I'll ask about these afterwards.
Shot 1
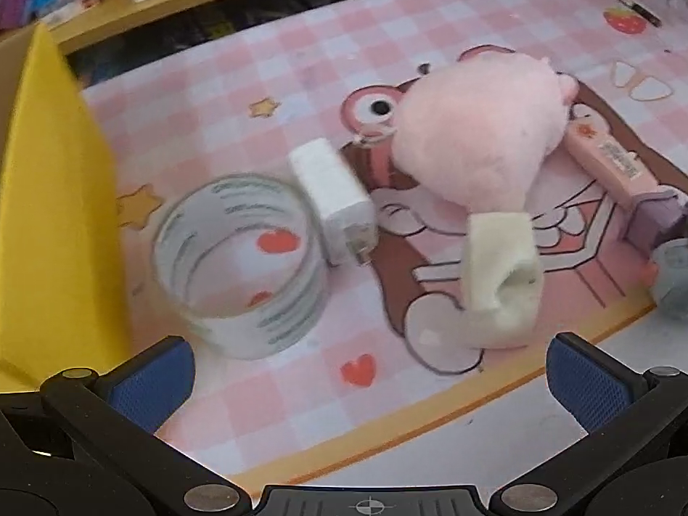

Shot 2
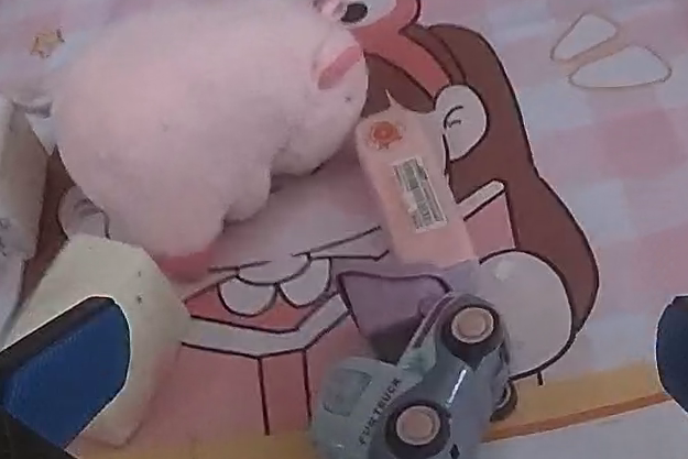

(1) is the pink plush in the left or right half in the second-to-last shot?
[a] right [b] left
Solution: a
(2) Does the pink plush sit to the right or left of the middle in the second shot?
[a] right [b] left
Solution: b
